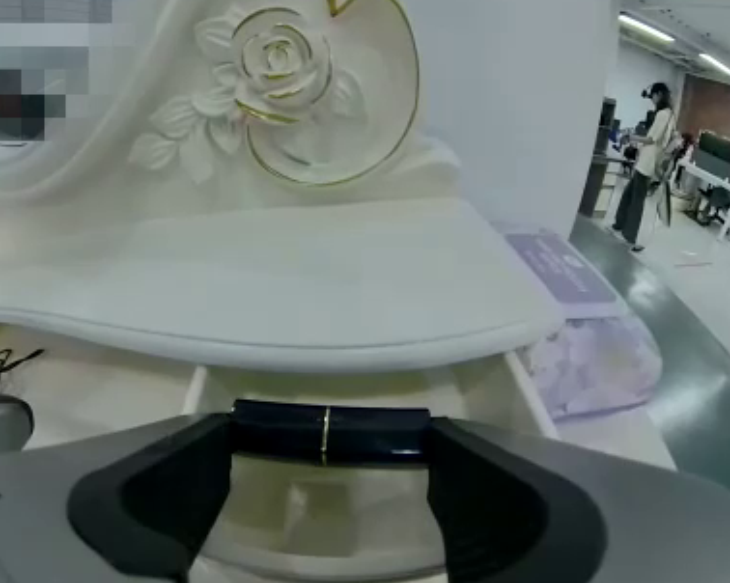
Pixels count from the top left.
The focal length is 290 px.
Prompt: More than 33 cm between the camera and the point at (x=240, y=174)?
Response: No

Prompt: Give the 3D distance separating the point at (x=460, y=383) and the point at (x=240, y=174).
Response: 20 cm

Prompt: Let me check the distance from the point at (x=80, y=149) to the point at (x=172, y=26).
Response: 12 cm

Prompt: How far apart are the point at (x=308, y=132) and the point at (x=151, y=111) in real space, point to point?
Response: 11 cm

